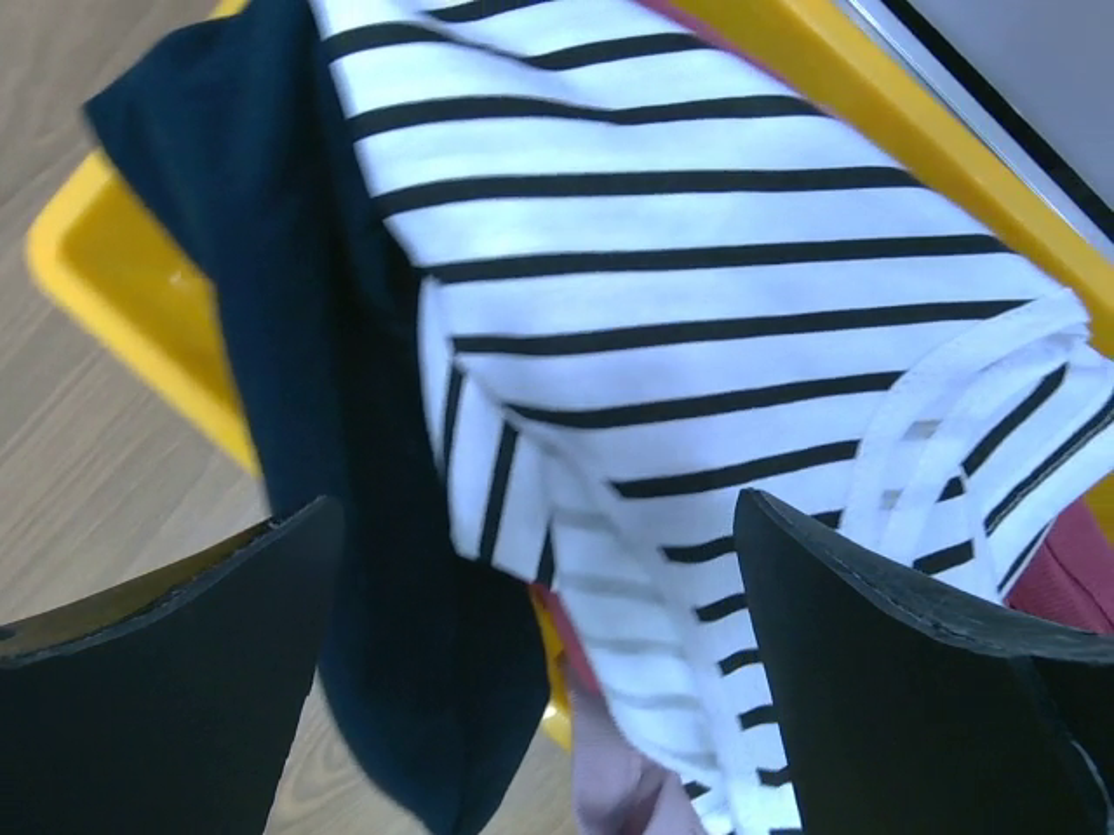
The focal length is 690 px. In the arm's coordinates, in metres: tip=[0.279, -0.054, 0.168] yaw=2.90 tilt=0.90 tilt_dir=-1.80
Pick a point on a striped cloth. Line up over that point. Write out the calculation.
Striped cloth: at (693, 296)
Where the gripper would land: (545, 495)
Error right in the picture ≈ 0.037 m
Error up in the picture ≈ 0.049 m
Picture right, in the arm's axes = (cos(yaw), sin(yaw)) = (cos(2.90), sin(2.90)) = (-0.971, 0.239)
Picture up, in the arm's axes = (-sin(yaw), cos(yaw)) = (-0.239, -0.971)
Move = error right * picture right + error up * picture up = 0.037 * (-0.971, 0.239) + 0.049 * (-0.239, -0.971) = (-0.048, -0.039) m
Target = tip + move = (0.279, -0.054) + (-0.048, -0.039) = (0.231, -0.093) m
Length of the move = sqrt((-0.048)^2 + (-0.039)^2) = 0.062 m
Lined up already (within 0.02 m)? 0.062 >= 0.02, so no
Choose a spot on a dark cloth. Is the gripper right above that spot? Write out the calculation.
Dark cloth: at (221, 129)
Where the gripper would land: (545, 495)
Error right in the picture ≈ -0.082 m
Error up in the picture ≈ 0.096 m
Picture right, in the arm's axes = (cos(yaw), sin(yaw)) = (cos(2.90), sin(2.90)) = (-0.971, 0.239)
Picture up, in the arm's axes = (-sin(yaw), cos(yaw)) = (-0.239, -0.971)
Move = error right * picture right + error up * picture up = -0.082 * (-0.971, 0.239) + 0.096 * (-0.239, -0.971) = (0.057, -0.113) m
Target = tip + move = (0.279, -0.054) + (0.057, -0.113) = (0.336, -0.167) m
Length of the move = sqrt(0.057^2 + (-0.113)^2) = 0.127 m
Lined up (within 0.02 m)? 0.127 >= 0.02, so no
